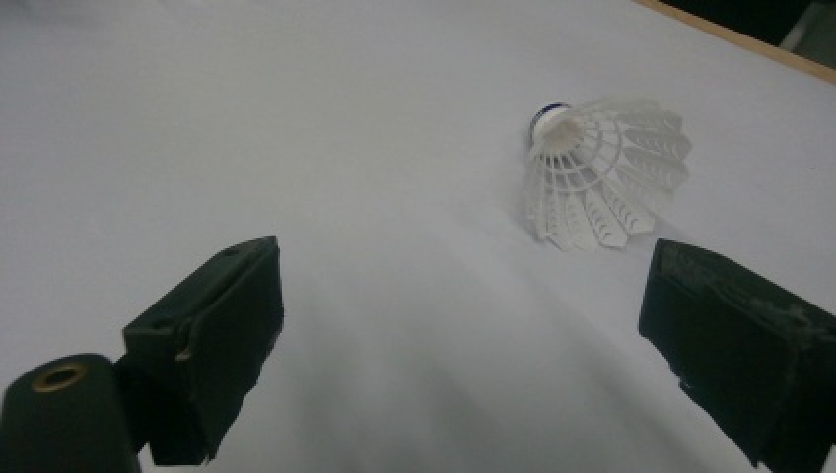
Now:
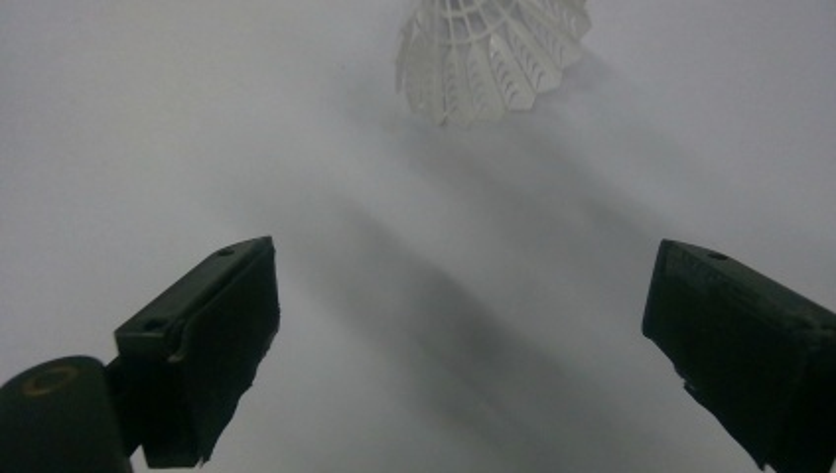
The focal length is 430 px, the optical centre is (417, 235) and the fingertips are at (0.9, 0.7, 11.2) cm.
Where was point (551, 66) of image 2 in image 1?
[644, 214]
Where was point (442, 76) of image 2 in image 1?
[546, 208]
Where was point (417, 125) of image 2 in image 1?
[520, 237]
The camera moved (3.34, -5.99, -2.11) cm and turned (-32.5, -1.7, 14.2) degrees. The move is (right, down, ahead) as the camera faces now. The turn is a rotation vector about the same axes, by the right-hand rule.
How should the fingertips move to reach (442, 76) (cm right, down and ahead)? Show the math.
Same point in image 1: (546, 208)
Lens distortion: small
With the camera's turn undone = (546, 208) rotated by (32.5, 1.7, -14.2) degrees = (547, -124)
Shift in y = -124 − 76 = -200 px
Pixels from centre = -124 − 235 = -359 px
Depth = (focal length × move down − pixels from centre × move ahead) ÷ shift = (430 × (-5.99) − (-359) × (-2.11)) ÷ (-200) = (-2575.7 − 757.49) ÷ (-200) = -3333.19 ÷ (-200) = 16.7 cm
Right of the camera = (x − centre x) × depth ÷ focal length = (442 − 417) × 16.7 ÷ 430 = 1.0 cm
Down from the camera = (y − centre y) × depth ÷ focal length = (76 − 235) × 16.7 ÷ 430 = -6.2 cm
From the fingertips = (right, down, depth) − fingertips = (1.0, -6.2, 16.7) − (0.9, 0.7, 11.2) = (0.1, -6.9, 5.5) cm
Between the fingers? no
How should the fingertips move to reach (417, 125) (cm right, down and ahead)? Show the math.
Same point in image 1: (520, 237)
Lens distortion: small
With the camera's turn undone = (520, 237) rotated by (32.5, 1.7, -14.2) degrees = (518, -71)
Shift in y = -71 − 125 = -196 px
Pixels from centre = -71 − 235 = -306 px
Depth = (focal length × move down − pixels from centre × move ahead) ÷ shift = (430 × (-5.99) − (-306) × (-2.11)) ÷ (-196) = (-2575.7 − 645.66) ÷ (-196) = -3221.36 ÷ (-196) = 16.4 cm
Right of the camera = (x − centre x) × depth ÷ focal length = (417 − 417) × 16.4 ÷ 430 = 0.0 cm
Down from the camera = (y − centre y) × depth ÷ focal length = (125 − 235) × 16.4 ÷ 430 = -4.2 cm
From the fingertips = (right, down, depth) − fingertips = (0.0, -4.2, 16.4) − (0.9, 0.7, 11.2) = (-0.9, -4.9, 5.2) cm
Between the fingers? no
